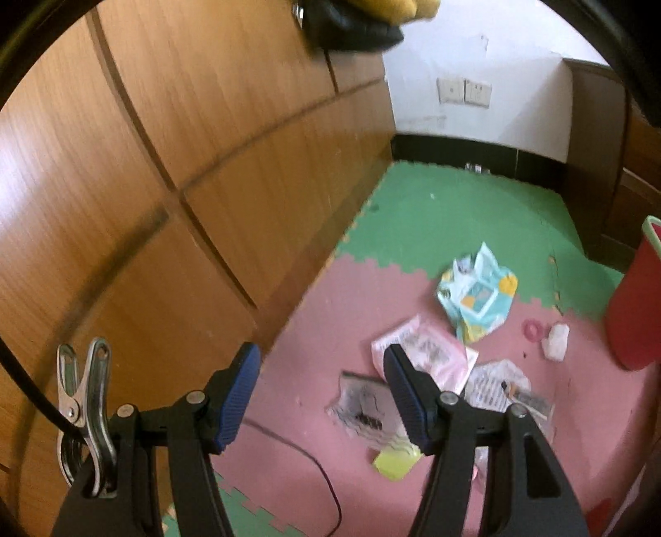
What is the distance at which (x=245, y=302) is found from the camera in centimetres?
35.9

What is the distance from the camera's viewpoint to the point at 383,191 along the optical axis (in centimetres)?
71.9

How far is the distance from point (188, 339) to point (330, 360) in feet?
0.768

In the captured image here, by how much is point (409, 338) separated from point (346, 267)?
24.5 centimetres

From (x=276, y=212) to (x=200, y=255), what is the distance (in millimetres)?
147

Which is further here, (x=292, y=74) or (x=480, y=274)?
(x=480, y=274)

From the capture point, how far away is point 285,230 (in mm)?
404

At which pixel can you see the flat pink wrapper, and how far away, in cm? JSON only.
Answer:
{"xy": [426, 351], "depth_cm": 30.5}

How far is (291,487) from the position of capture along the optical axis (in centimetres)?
28.2

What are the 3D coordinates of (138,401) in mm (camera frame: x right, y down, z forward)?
(-212, 139, 216)

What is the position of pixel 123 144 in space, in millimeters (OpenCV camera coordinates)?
(-179, -126, 152)

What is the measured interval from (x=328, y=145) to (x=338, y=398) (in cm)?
45.3

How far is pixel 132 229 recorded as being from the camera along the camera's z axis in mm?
190

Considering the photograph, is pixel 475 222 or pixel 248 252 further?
pixel 475 222

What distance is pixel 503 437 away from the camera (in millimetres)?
52

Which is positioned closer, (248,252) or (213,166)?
(213,166)

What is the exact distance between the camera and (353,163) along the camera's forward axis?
55.0 cm

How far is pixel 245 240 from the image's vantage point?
334mm
